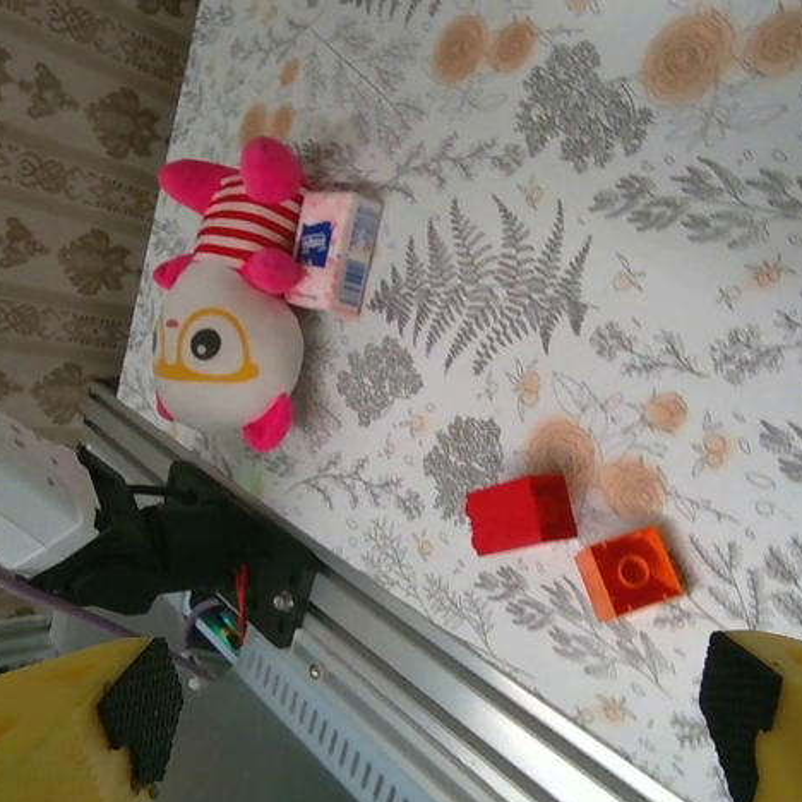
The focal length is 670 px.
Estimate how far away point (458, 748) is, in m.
0.360
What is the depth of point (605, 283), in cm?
32.1
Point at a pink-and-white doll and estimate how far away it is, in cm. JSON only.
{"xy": [230, 326], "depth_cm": 42.1}
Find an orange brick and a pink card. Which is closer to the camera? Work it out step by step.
Orange brick: pixel (629, 571), depth ≈ 28.4 cm
Pink card: pixel (335, 228), depth ≈ 41.6 cm
Depths: 28.4 < 41.6
Answer: orange brick
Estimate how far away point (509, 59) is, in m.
0.369
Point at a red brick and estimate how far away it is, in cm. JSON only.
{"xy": [521, 511], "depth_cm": 30.6}
